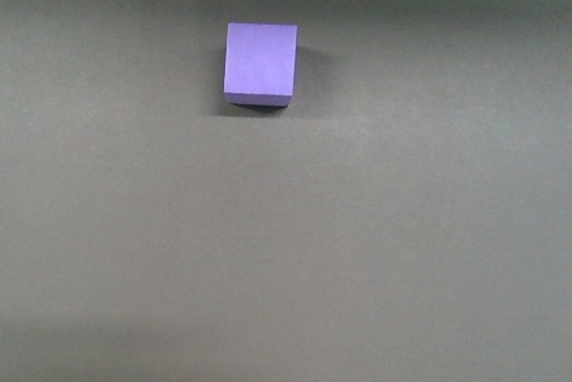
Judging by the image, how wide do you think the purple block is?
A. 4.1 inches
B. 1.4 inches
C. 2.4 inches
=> C
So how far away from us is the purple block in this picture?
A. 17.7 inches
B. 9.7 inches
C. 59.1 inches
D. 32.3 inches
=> A
